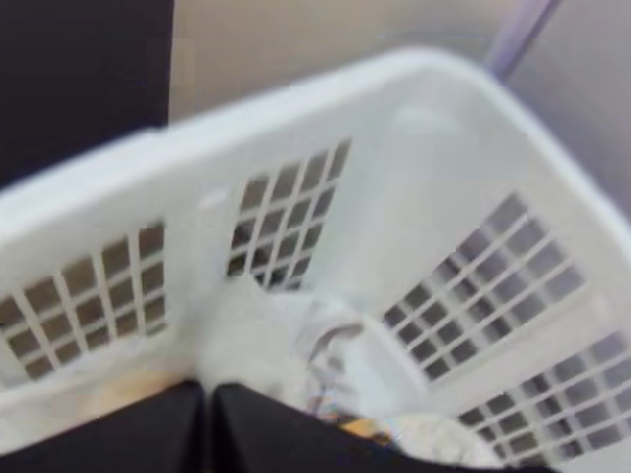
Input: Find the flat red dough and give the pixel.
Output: I can't tell, because I don't see any flat red dough.
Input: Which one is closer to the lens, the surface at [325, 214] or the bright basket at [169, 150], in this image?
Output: The bright basket at [169, 150]
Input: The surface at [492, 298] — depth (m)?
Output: 0.376 m
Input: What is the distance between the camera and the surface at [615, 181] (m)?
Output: 0.446 m
